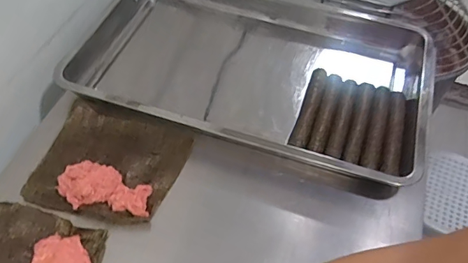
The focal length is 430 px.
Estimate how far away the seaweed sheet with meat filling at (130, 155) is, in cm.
65.5
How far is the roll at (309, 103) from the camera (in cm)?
73.5
